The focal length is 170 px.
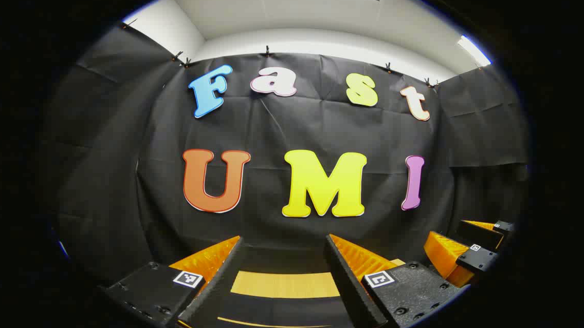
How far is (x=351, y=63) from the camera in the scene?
68.0cm

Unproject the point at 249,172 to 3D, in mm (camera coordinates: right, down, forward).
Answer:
(-159, 37, 601)

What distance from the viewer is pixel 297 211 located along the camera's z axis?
0.589 m

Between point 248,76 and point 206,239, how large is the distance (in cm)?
83.7

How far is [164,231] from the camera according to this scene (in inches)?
21.39

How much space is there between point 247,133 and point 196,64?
59.9 centimetres

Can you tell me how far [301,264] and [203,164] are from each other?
0.620 meters

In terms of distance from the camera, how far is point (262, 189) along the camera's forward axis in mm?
595

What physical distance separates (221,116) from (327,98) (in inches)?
17.84

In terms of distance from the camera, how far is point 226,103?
0.621 m

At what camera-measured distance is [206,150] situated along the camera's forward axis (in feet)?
1.965

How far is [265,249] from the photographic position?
0.569 meters

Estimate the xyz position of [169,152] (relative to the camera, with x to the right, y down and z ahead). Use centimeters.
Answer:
(-54.2, -6.7, 58.6)

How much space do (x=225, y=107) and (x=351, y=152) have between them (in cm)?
56.5

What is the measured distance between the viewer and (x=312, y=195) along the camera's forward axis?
0.598 meters

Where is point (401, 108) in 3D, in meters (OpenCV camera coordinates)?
(0.558, -0.331, 0.662)

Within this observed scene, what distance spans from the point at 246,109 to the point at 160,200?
23.74 inches

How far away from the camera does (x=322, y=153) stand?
24.34 inches
